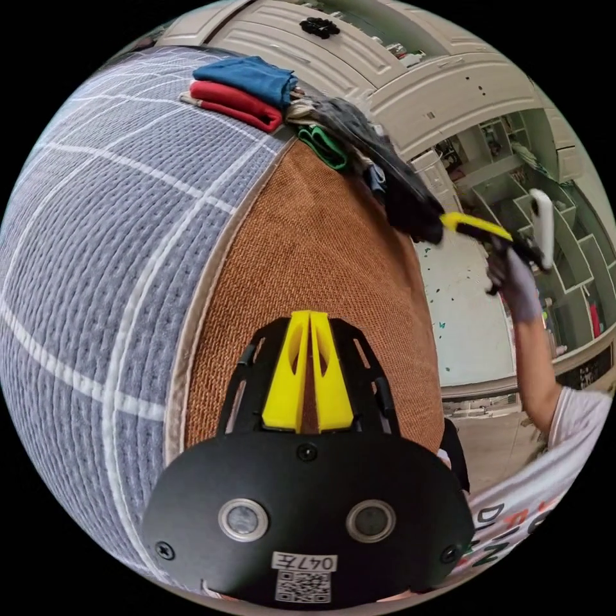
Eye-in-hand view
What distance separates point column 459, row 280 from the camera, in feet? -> 5.9 ft, roughly.
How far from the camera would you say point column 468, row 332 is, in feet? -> Close to 5.3 ft.
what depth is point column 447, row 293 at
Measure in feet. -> The depth is 6.3 ft.
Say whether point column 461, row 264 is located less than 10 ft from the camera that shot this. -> yes
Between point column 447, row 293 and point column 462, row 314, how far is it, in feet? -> That's roughly 1.1 ft.
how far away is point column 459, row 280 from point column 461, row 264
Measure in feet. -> 0.7 ft
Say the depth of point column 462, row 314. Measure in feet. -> Approximately 5.6 ft.
